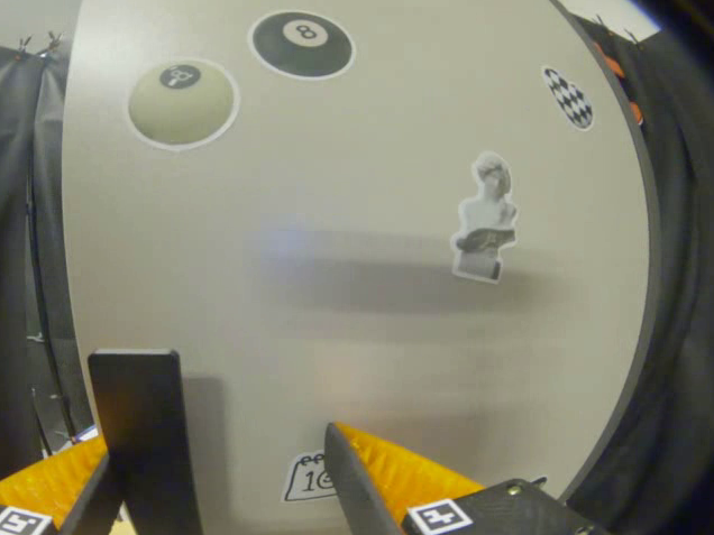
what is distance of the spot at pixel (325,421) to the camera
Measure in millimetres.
The spot at pixel (325,421) appears at a camera distance of 126 mm.
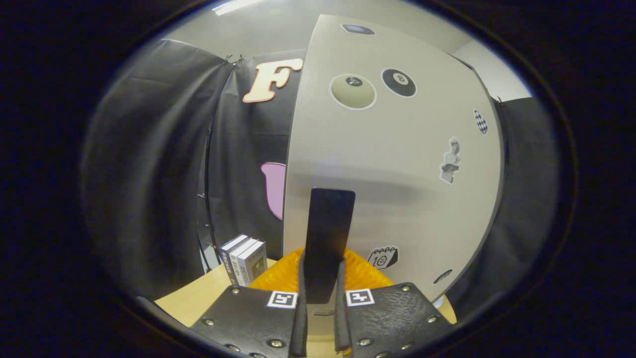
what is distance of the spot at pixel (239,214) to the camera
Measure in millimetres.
The spot at pixel (239,214) appears at a camera distance of 664 mm.
